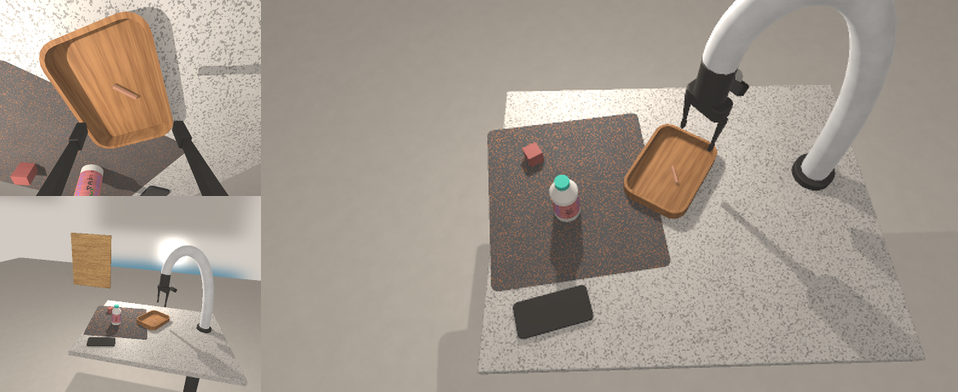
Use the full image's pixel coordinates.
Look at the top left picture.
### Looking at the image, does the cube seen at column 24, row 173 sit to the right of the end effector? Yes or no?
No.

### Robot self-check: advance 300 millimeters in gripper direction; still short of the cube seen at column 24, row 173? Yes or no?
No.

